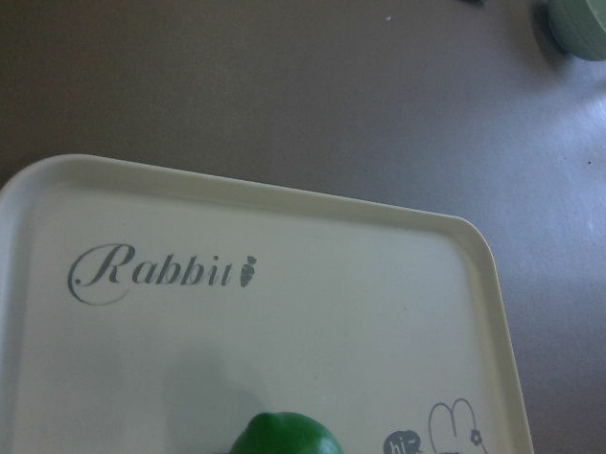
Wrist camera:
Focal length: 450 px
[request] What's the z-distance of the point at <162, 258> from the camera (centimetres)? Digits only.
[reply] 21.1
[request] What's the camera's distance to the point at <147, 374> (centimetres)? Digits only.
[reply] 19.2
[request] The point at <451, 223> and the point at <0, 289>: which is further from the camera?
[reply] point at <451, 223>
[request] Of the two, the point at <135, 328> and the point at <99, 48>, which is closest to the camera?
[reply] point at <135, 328>
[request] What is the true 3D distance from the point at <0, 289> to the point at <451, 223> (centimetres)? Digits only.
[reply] 27.2
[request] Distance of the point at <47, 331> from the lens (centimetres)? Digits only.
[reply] 17.7
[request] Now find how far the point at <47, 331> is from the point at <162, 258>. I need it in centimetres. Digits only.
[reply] 5.6
